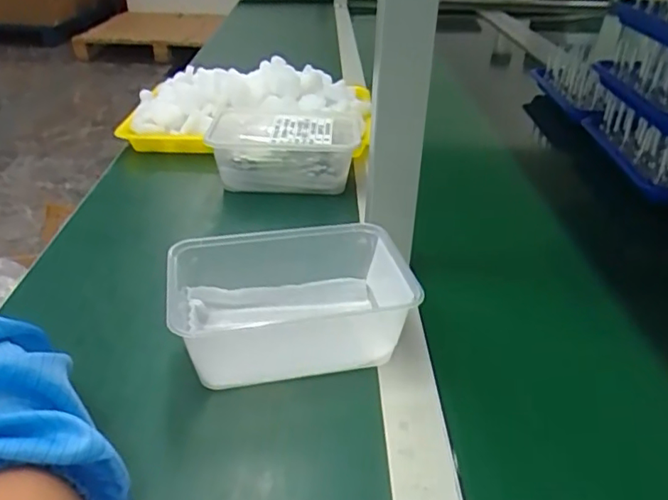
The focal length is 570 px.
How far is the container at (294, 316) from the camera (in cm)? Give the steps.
Opposite edges: (165, 318), (423, 291)
Physical span ≈ 19.3 cm
Span in the image = √((423 - 165)² + (318 - 291)²) = 259 px
Distance from the camera = focal length × physical span / span in the image = 570 × 19.3 / 259 = 42.5 cm
